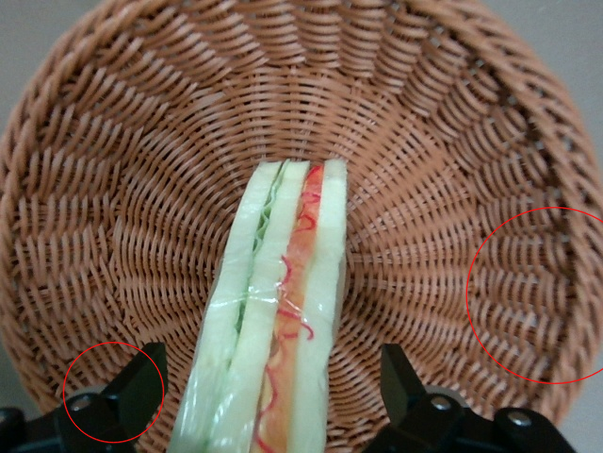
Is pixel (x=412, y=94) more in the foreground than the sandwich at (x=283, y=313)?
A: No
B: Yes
A

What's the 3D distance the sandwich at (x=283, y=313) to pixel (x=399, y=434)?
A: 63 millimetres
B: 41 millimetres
A

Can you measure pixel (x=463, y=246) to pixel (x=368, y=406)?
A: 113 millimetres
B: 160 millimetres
A

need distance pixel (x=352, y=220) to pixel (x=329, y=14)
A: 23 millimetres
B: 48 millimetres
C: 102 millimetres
C

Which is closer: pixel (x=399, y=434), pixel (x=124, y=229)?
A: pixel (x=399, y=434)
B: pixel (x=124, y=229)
A

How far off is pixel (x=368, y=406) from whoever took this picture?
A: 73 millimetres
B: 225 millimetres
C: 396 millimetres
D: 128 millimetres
B

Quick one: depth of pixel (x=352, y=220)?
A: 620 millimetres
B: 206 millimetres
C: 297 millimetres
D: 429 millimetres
B

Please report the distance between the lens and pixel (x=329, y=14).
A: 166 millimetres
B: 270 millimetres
A

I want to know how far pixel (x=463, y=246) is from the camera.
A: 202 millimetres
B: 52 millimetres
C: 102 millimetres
A

